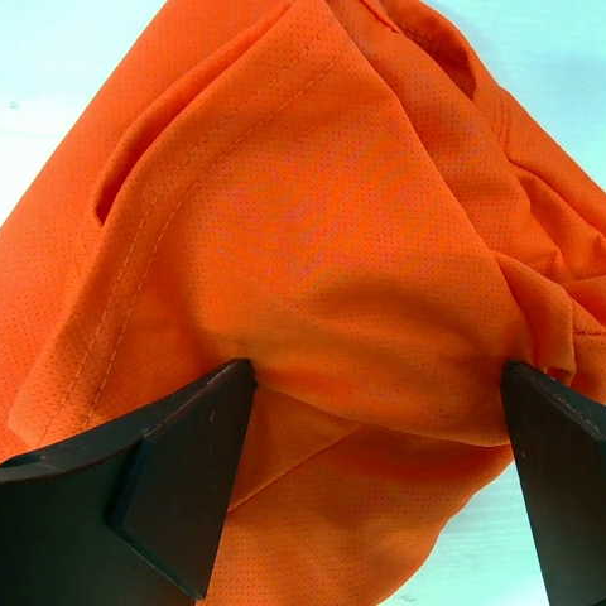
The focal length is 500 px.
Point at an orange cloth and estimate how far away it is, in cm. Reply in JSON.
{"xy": [301, 188], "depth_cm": 13.2}
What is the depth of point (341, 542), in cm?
13.8
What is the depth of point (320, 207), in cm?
13.1
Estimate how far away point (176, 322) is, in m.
0.131
